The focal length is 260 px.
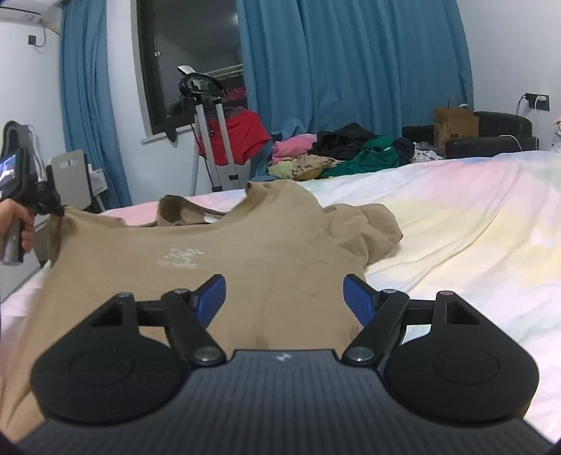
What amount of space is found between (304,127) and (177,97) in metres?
0.964

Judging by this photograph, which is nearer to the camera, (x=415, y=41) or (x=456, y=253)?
(x=456, y=253)

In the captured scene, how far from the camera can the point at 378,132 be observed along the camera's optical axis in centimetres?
153.2

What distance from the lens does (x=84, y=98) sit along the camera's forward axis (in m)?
1.339

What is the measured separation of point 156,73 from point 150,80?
0.216 feet

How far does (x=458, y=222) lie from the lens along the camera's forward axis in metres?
0.356

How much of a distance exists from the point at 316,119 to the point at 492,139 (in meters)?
1.038

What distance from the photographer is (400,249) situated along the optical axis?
0.331 m

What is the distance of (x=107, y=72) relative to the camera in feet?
4.519

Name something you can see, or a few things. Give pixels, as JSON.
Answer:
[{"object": "tan shirt", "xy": [210, 265]}]

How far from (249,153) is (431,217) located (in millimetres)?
1081

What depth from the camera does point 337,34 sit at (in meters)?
1.298

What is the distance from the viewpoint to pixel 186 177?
169.4cm

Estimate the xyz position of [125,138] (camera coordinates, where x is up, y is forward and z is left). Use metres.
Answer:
(0.588, 1.603, 1.179)

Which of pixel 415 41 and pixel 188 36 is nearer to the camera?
pixel 415 41

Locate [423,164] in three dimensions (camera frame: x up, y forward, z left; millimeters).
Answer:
(137, 590, -354)

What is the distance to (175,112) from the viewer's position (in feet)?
5.347

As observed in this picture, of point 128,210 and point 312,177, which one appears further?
point 312,177
